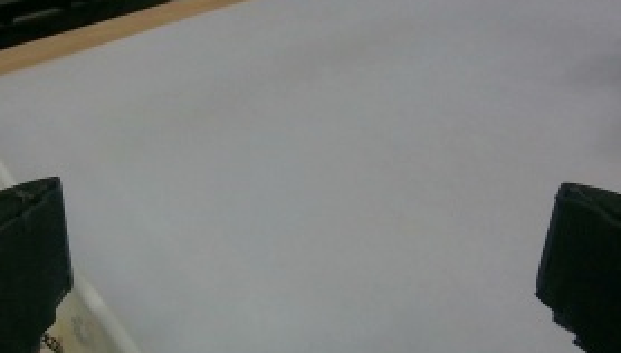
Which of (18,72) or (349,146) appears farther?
(18,72)

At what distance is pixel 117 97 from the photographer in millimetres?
339

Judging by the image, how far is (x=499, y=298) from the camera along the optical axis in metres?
0.23

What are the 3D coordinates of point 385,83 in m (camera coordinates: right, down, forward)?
(0.056, -0.070, 0.376)

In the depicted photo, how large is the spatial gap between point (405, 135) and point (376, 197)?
0.07 metres

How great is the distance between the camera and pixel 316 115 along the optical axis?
13.21 inches

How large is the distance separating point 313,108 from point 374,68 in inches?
3.20

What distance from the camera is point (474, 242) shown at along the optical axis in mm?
254

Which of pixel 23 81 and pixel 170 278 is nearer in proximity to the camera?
pixel 170 278

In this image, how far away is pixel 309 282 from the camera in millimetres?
225

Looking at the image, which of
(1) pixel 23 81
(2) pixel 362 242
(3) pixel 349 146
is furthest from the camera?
(1) pixel 23 81

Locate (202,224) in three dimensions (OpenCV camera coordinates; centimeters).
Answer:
(-5.6, 2.5, 24.7)

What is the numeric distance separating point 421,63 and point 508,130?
101 millimetres

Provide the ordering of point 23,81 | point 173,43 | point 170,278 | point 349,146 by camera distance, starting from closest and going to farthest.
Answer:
point 170,278 → point 349,146 → point 23,81 → point 173,43

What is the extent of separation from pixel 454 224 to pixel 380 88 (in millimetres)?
143

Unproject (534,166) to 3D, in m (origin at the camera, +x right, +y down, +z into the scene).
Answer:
(0.134, -0.006, 0.307)

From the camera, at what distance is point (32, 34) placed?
183.9cm

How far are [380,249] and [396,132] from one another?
10.5cm

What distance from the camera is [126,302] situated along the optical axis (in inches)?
8.14

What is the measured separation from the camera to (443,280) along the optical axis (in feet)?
0.76

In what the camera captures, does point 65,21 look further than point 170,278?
Yes

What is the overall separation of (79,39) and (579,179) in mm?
441

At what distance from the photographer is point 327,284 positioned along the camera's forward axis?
0.23 m
